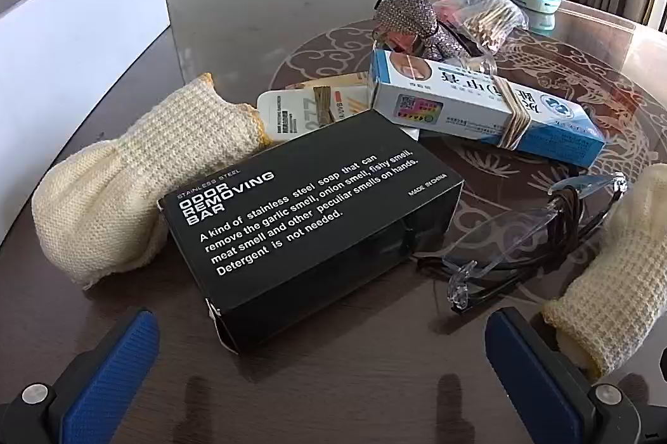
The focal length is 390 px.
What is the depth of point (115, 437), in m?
0.115
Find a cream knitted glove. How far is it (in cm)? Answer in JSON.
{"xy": [98, 220], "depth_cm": 15.2}
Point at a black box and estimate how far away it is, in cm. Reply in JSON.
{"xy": [278, 234], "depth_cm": 13.9}
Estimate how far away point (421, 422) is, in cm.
12.3
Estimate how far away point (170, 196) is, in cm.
15.3
